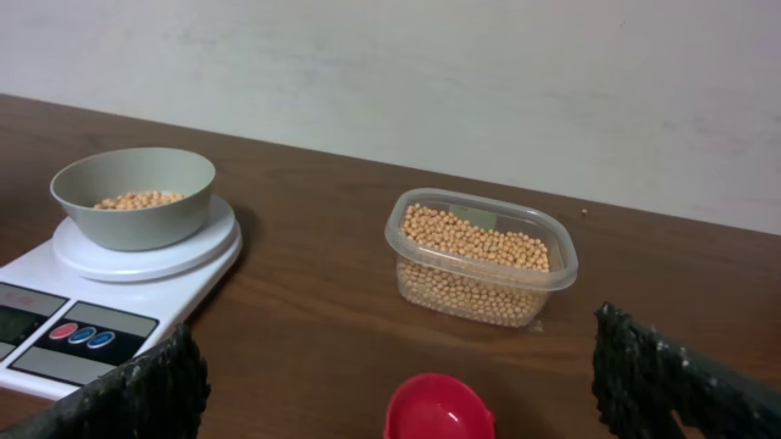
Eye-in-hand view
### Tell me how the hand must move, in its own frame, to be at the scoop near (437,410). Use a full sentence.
To land the fingertips on the scoop near (437,410), translate the gripper 3.2 cm to the right, 14.7 cm down and 10.7 cm forward.

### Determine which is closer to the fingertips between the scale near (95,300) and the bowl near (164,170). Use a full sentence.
For the scale near (95,300) versus the bowl near (164,170), the item nearer the tool tip is the scale.

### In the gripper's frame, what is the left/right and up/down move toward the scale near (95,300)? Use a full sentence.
To center the scale near (95,300) on the tool axis, the gripper moves 21.6 cm to the left and 10.5 cm down.

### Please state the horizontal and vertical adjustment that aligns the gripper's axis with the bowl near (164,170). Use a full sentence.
Aligning the claw with the bowl near (164,170) in the tool frame takes 21.6 cm to the left and 4.4 cm down.

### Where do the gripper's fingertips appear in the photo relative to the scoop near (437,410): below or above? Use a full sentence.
The gripper's fingertips appear above the scoop near (437,410) in the photo.

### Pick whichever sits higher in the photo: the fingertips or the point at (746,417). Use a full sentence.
The fingertips are higher in the photo.

